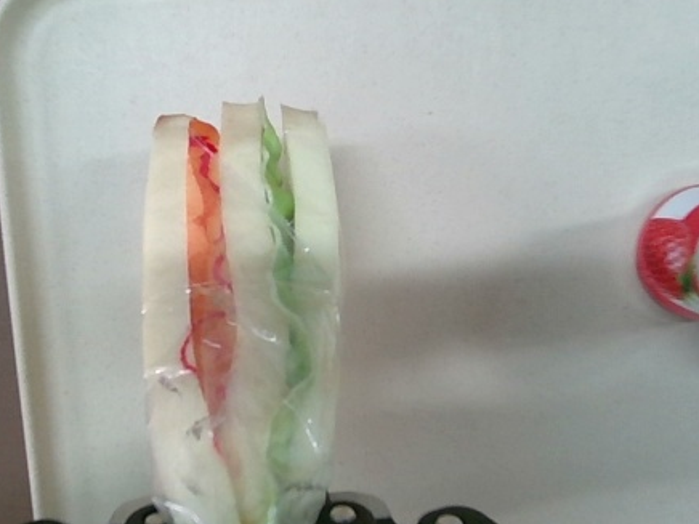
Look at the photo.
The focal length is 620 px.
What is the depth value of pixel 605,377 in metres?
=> about 0.246 m
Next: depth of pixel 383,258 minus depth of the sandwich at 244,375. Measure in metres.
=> about 0.108 m
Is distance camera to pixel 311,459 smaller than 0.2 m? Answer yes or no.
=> yes
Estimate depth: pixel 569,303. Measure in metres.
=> about 0.241 m
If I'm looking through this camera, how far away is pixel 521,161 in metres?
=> about 0.233 m
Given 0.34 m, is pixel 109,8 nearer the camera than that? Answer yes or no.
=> yes
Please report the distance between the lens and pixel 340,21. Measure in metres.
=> about 0.221 m
